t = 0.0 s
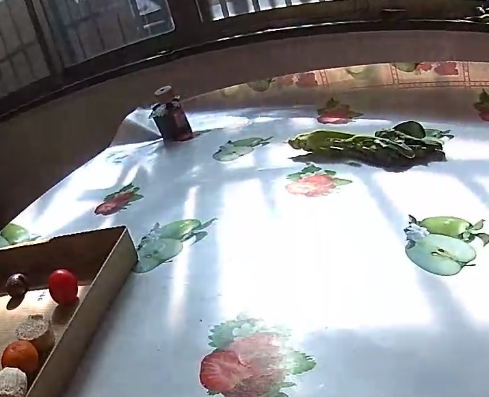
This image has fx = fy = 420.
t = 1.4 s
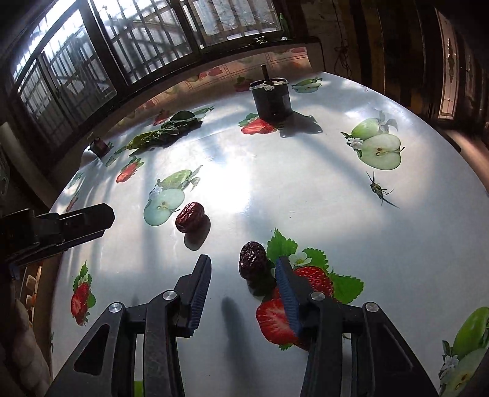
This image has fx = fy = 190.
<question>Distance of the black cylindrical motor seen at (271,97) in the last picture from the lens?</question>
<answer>~0.24m</answer>
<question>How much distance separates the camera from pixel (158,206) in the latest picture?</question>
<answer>~0.21m</answer>
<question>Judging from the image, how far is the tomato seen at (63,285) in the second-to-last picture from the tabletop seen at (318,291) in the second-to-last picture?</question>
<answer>~0.22m</answer>
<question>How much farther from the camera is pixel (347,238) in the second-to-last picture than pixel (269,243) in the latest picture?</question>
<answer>0.21m</answer>
